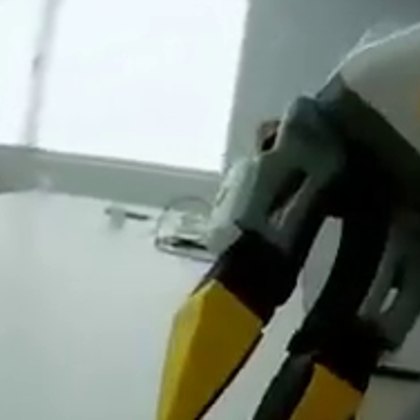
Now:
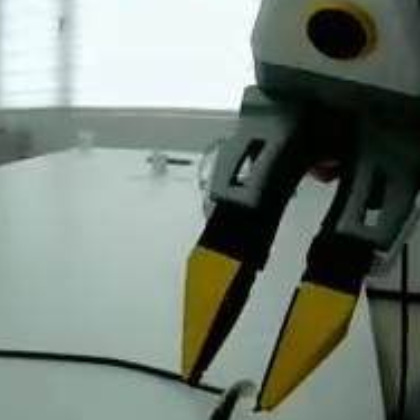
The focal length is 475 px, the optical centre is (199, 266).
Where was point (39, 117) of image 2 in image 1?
[2, 154]
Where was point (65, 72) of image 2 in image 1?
[34, 112]
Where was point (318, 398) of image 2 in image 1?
out of view
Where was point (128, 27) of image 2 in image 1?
[101, 75]
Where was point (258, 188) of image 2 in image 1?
moved
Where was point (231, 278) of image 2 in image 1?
moved
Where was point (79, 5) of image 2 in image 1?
[56, 46]
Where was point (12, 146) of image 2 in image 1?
out of view
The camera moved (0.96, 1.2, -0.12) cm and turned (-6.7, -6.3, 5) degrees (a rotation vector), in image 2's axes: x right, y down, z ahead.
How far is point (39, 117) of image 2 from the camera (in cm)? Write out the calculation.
Same point in image 1: (2, 154)
Lens distortion: too large to triangulate
Depth by eye ~ 278.4 cm
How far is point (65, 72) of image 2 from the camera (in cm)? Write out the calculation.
Same point in image 1: (34, 112)
Lens distortion: too large to triangulate
Depth by eye ~ 268.5 cm
